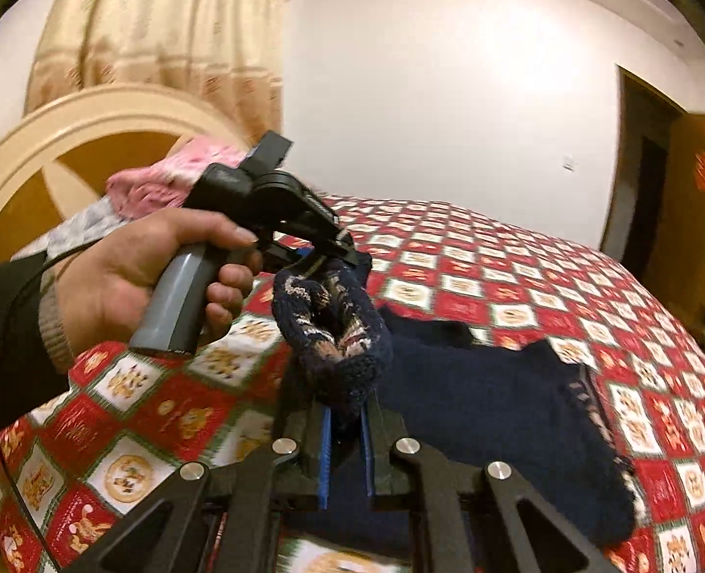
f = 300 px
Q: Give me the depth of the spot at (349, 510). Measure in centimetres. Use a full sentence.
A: The spot at (349, 510) has a depth from the camera of 16.9 cm.
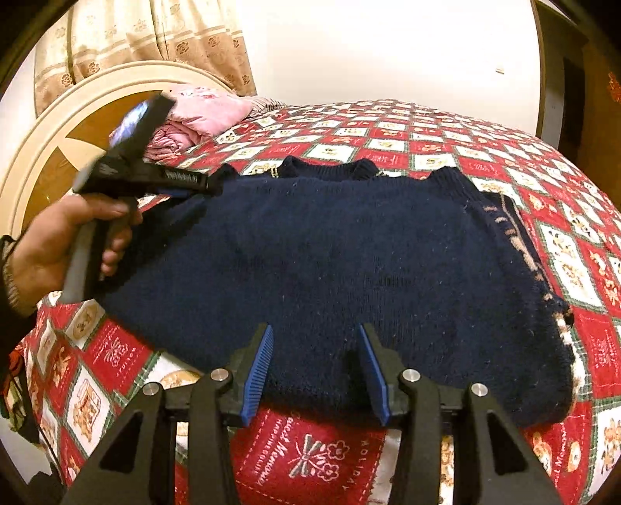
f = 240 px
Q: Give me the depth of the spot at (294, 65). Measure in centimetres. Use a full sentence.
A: The spot at (294, 65) has a depth from the camera of 140.3 cm.
